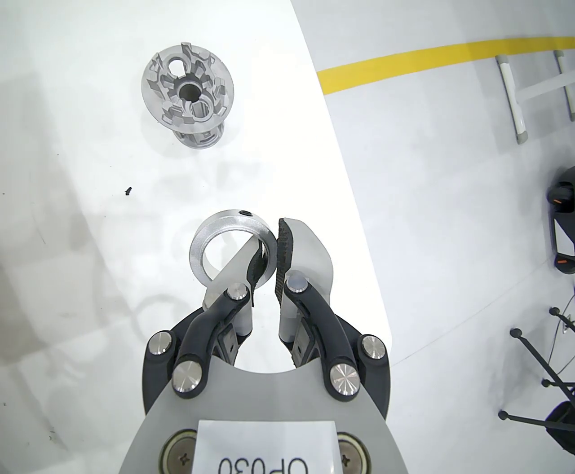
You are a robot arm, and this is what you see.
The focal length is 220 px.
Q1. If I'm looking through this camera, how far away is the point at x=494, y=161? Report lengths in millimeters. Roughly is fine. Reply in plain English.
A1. Around 1046 millimeters.

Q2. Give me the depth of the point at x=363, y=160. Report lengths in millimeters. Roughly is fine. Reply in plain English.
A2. Maybe 893 millimeters.

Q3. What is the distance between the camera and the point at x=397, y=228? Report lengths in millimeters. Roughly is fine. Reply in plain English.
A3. 927 millimeters from the camera.

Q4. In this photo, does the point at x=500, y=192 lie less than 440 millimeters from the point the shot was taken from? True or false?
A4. False.

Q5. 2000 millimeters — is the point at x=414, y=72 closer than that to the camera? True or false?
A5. True.

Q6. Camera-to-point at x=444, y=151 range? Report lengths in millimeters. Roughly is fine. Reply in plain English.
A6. The point at x=444, y=151 sits about 969 millimeters away.

